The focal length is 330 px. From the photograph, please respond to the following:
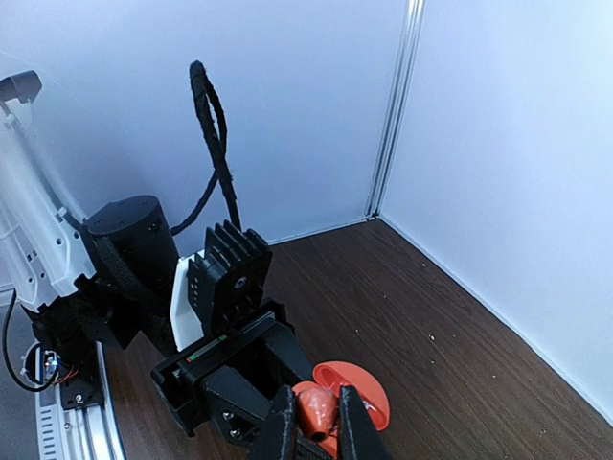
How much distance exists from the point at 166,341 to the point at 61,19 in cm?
48.8

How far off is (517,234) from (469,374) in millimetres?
289

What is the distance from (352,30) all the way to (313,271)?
1.694 ft

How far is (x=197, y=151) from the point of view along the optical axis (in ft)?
1.879

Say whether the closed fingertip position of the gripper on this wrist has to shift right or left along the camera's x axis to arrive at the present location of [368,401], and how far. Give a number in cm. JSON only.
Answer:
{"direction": "right", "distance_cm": 2.6}

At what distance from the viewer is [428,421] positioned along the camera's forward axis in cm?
40.0

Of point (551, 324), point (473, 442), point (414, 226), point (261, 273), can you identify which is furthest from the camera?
point (414, 226)

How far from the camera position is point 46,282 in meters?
0.296

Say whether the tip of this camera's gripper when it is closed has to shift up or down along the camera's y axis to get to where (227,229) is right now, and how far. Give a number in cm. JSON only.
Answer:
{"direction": "up", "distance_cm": 5.4}

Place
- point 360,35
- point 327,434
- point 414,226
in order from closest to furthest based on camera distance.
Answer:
point 327,434 < point 360,35 < point 414,226

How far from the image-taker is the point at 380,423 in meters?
0.136

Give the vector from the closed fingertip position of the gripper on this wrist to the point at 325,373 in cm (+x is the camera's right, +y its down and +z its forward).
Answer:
(0.5, 1.9, 6.1)

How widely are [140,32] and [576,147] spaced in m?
0.753

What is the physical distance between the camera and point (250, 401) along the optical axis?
15.1cm

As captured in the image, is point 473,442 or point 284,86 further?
point 284,86

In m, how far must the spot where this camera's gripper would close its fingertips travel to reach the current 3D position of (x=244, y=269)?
0.068

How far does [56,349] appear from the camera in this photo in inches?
12.91

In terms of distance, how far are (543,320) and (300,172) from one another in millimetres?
622

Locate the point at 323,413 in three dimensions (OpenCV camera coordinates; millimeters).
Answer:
(3, 53, 83)

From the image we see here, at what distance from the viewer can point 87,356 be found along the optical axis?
0.390 m

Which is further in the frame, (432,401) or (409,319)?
(409,319)

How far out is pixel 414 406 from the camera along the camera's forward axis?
42.1cm

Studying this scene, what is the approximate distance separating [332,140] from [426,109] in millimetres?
236

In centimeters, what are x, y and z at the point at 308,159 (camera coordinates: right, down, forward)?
(-0.5, -15.4, 72.4)

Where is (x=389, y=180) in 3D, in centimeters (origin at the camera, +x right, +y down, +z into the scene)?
(21.1, -12.8, 85.4)

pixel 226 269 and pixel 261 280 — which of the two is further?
pixel 261 280

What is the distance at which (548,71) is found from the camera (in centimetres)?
43.0
